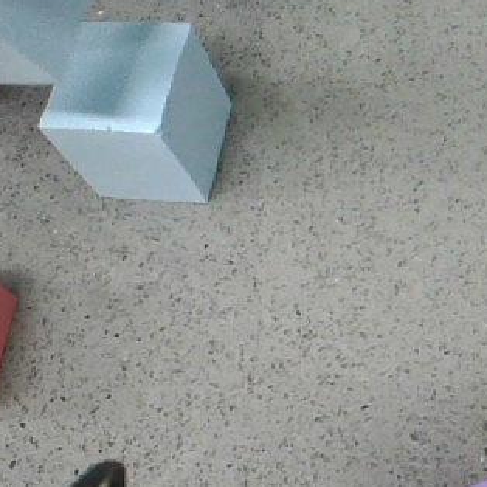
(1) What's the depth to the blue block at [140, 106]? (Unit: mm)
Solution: approx. 332 mm
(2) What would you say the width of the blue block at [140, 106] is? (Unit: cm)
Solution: approx. 8.9 cm
